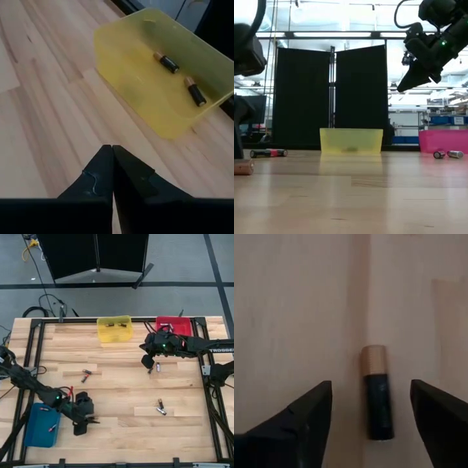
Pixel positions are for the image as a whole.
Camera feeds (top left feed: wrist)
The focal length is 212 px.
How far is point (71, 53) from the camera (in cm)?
36.9
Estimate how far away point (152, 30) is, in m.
0.35
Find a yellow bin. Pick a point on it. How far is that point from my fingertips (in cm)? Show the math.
Where the fingertips would meet: pixel (111, 154), depth ≈ 10.9 cm
Yellow bin: pixel (166, 81), depth ≈ 33.7 cm
Ahead = object depth - fingertip depth = 33.7 - 10.9 = 22.8 cm
Right of the fingertips ≈ 11.2 cm
Down from the fingertips ≈ -7.9 cm
Total distance = √(ahead² + right² + down²) = √(22.8² + 11.2² + (-7.9)²) = 26.6 cm
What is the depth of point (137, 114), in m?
0.30
